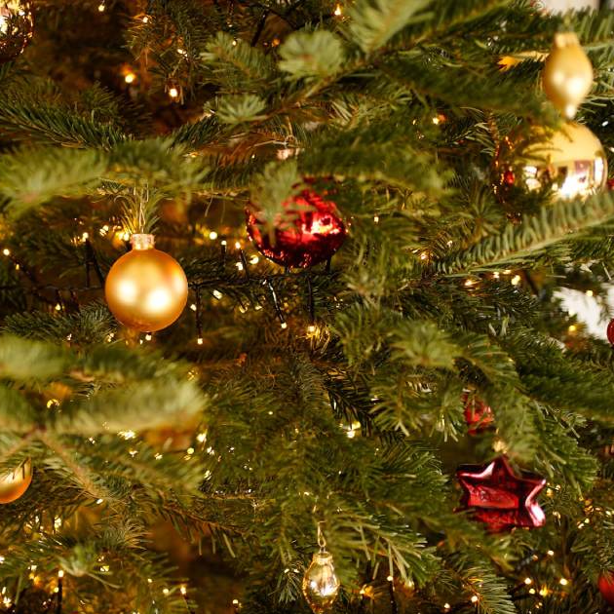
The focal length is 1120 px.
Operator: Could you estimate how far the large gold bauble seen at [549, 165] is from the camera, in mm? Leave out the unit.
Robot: 753
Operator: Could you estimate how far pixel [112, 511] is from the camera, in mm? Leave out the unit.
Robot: 879
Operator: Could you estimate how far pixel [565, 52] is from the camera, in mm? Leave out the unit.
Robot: 687
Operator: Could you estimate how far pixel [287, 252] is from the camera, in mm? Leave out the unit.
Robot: 781
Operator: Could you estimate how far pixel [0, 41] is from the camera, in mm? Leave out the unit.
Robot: 889
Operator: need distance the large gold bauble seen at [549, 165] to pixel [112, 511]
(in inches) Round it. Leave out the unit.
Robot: 16
